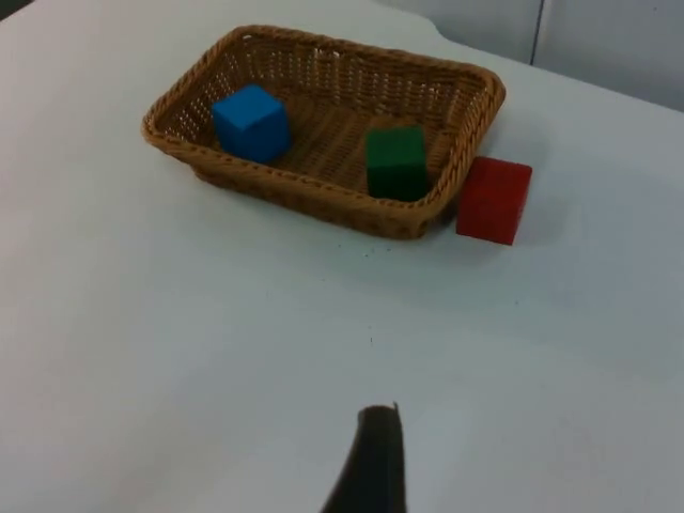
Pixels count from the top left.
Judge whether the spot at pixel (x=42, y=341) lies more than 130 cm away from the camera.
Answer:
No
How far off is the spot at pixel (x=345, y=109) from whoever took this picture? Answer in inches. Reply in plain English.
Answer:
The camera is separated from the spot at pixel (x=345, y=109) by 26.0 in.
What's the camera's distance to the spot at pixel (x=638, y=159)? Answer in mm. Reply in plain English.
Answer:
The spot at pixel (x=638, y=159) lies at roughly 598 mm from the camera.
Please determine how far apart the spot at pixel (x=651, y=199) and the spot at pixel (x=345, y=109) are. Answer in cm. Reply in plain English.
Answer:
Going straight from the spot at pixel (x=651, y=199) to the spot at pixel (x=345, y=109) covers 29.7 cm.
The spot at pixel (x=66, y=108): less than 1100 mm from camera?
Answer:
Yes
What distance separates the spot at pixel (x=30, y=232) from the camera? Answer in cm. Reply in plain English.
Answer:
The estimated depth of the spot at pixel (x=30, y=232) from the camera is 60.4 cm.
